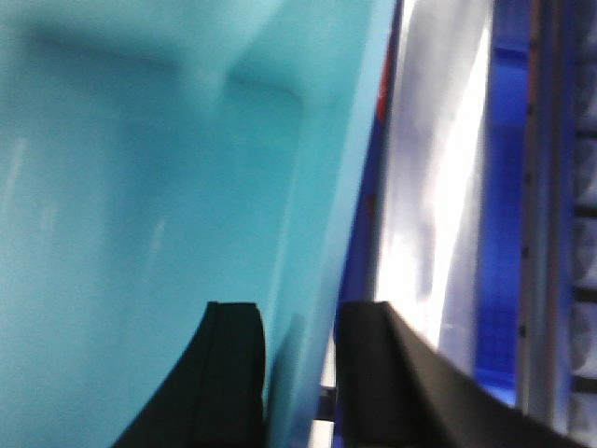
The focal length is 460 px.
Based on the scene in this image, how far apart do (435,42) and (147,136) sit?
144 millimetres

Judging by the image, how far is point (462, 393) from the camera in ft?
0.258

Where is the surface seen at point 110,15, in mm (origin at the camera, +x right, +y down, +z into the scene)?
(-78, -81, 195)

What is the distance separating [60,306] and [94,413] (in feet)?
0.165

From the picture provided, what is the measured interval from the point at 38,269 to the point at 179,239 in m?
0.063

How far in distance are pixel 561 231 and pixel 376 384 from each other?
0.587ft

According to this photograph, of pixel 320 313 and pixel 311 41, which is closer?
pixel 320 313

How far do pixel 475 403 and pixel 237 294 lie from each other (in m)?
0.154

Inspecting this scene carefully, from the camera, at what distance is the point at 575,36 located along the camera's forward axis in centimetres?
24.8

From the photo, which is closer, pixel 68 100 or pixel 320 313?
pixel 320 313

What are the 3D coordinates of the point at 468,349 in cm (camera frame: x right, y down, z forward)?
(7.1, 5.9, 19.5)

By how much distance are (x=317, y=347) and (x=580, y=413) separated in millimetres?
157

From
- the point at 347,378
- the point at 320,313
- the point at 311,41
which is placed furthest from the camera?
the point at 311,41

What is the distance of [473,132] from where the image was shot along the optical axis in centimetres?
21.0

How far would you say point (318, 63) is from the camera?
0.187 metres

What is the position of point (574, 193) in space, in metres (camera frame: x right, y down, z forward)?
(0.134, -0.007, 0.226)

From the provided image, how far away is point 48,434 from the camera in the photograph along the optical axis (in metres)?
0.203

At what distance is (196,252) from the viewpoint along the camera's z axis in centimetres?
21.9

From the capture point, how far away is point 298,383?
10.9 cm

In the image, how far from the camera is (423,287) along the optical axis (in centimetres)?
19.9

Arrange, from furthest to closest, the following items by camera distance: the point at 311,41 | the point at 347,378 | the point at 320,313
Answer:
1. the point at 311,41
2. the point at 320,313
3. the point at 347,378

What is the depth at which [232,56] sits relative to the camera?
20.9cm

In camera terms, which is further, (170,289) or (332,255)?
(170,289)
